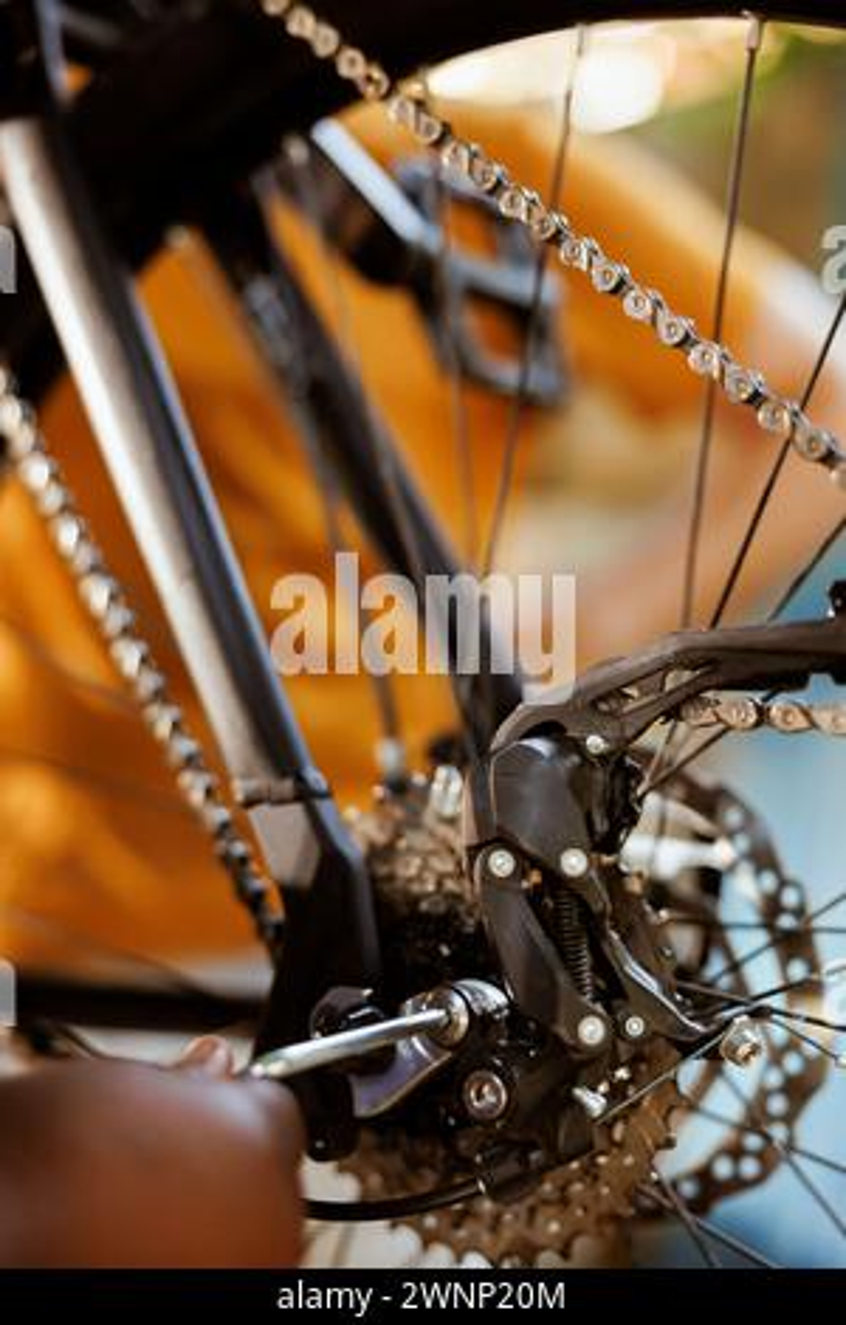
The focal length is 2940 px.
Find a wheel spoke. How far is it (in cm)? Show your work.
Pixel: (717, 314)
Endpoints: (683, 624), (751, 15)
Size in the image = √((751 − 683)² + (624 − 15)²) = 613 px
True size ≈ 20.0 cm
Depth = focal length × true size / size in the image = 2940 × 20.0 / 613 = 95.9 cm
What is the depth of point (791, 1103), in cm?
101.1
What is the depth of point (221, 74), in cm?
109.8
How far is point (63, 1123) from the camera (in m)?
0.79
